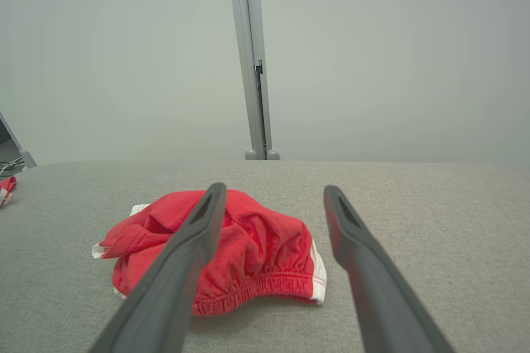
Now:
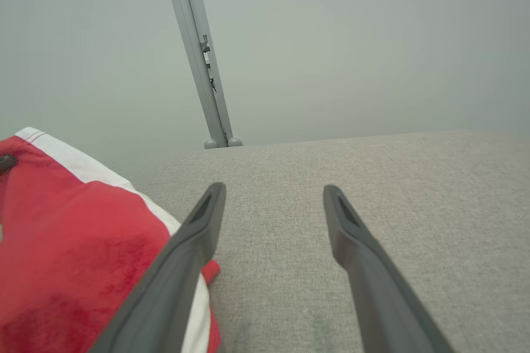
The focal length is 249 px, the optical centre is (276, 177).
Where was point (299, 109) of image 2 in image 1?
[336, 130]
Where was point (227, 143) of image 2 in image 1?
[265, 154]
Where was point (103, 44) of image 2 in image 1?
[171, 59]
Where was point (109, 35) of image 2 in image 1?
[177, 53]
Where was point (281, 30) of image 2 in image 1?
[328, 61]
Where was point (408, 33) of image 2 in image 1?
[444, 71]
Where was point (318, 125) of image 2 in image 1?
[352, 145]
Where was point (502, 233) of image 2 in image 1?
[513, 255]
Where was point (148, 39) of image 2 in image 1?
[210, 59]
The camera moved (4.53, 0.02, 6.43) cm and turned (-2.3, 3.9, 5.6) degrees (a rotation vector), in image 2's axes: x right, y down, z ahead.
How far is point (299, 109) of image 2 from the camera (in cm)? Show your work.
Match in image 1: (336, 130)
Lens distortion: small
Corrected for the turn = (336, 130) rotated by (2.3, -3.9, -5.6) degrees = (313, 115)
Shift in x = 313 - 299 = 14 px
Pixels from centre = 313 - 276 = 37 px
Depth = (focal length * move right - pixels from centre * move ahead) / shift = (249 * 4.53 - 37 * 6.43) / 14 = (1127.97 - 237.91) / 14 = 890.06 / 14 = 63.6 cm
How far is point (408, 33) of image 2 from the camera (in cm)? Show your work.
Match in image 1: (444, 71)
Lens distortion: small
Corrected for the turn = (444, 71) rotated by (2.3, -3.9, -5.6) degrees = (412, 49)
Shift in y = 49 - 33 = 16 px
Pixels from centre = 49 - 177 = -128 px
Depth = (focal length * move down - pixels from centre * move ahead) / shift = (249 * 0.02 - (-128) * 6.43) / 16 = (4.98 - (-823.04)) / 16 = 828.02 / 16 = 51.8 cm
